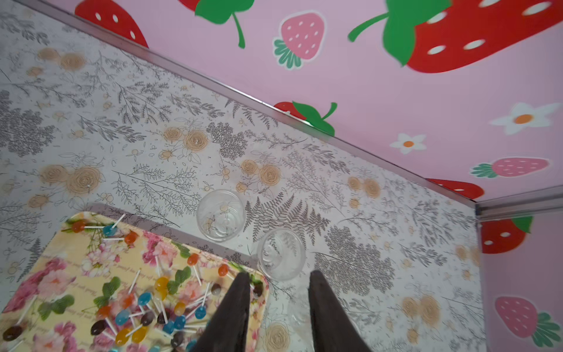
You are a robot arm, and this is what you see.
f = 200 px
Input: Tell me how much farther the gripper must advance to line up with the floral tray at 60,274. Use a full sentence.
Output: In the gripper's forward direction, the gap from the tips to the floral tray at 60,274 measures 111 mm.
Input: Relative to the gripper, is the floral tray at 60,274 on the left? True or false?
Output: true
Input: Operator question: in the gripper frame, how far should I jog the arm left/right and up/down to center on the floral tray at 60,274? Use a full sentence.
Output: The sideways and vertical offset from the gripper's axis to the floral tray at 60,274 is 289 mm to the left and 140 mm down.
